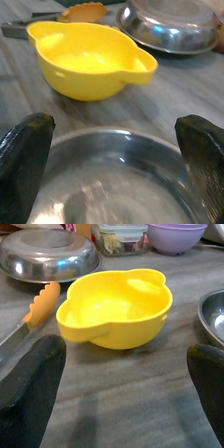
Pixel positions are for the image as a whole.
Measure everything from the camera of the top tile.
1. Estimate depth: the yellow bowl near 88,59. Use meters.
0.248
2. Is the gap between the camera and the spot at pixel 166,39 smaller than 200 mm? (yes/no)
No.
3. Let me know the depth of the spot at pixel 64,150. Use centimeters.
14.6
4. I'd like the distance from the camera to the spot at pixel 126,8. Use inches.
12.7
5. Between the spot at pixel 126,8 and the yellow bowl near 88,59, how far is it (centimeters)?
14.3
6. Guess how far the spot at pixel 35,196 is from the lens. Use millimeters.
74
